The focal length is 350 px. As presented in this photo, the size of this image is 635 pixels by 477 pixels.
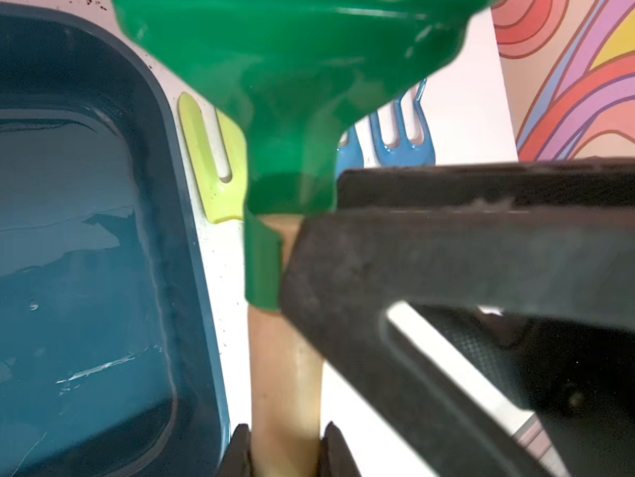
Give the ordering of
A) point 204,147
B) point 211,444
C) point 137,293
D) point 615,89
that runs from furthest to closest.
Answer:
point 615,89, point 204,147, point 137,293, point 211,444

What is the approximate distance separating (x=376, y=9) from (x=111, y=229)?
0.660 ft

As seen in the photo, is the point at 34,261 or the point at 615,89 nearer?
the point at 34,261

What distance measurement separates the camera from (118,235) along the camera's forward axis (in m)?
0.209

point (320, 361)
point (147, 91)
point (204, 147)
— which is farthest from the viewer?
point (204, 147)

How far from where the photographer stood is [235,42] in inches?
2.55

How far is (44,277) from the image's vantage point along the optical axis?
0.611 feet

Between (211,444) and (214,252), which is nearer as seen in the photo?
(211,444)

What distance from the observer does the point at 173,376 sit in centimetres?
22.1

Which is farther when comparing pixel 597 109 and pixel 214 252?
pixel 597 109

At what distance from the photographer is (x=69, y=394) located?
190 mm

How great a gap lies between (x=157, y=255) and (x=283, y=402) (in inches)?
6.90

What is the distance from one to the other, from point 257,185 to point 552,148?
55.7 centimetres

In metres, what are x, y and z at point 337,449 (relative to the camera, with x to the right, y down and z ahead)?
(0.004, 0.046, 0.082)

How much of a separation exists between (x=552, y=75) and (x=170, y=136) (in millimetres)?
512

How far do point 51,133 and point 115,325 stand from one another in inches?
4.46

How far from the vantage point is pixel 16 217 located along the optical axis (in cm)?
18.0

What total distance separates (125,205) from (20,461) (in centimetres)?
14.6

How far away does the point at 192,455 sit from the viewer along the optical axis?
20.3 cm

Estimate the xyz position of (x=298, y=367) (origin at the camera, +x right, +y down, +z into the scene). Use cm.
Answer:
(-0.4, 2.5, 7.3)

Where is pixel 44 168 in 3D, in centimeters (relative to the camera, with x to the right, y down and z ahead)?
(-15.9, -3.8, 18.9)

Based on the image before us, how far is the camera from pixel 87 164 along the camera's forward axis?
0.201 m

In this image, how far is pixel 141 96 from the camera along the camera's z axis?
17.9cm
